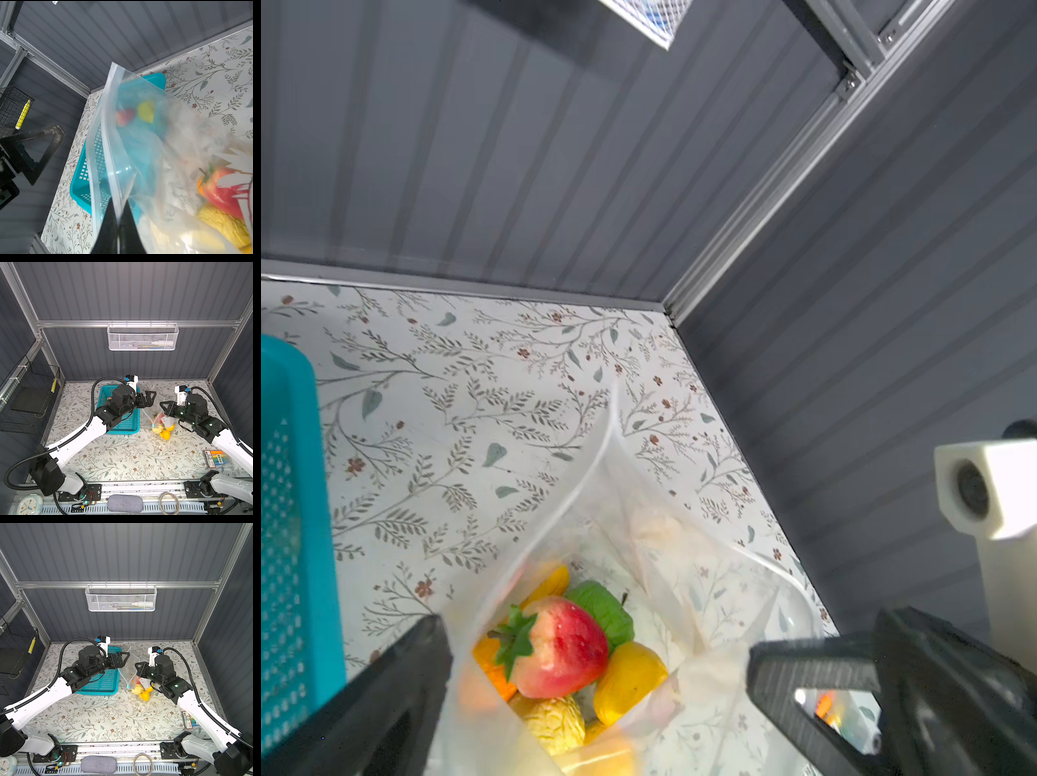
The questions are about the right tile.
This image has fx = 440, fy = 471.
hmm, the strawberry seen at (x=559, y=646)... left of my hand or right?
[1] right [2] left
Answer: [2] left
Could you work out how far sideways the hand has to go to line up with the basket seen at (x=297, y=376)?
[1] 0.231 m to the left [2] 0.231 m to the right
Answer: [1] 0.231 m to the left
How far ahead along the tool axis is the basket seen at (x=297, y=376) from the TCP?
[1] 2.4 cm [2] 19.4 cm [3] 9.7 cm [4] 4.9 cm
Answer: [2] 19.4 cm
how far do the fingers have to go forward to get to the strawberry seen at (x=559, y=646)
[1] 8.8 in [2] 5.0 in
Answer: [2] 5.0 in
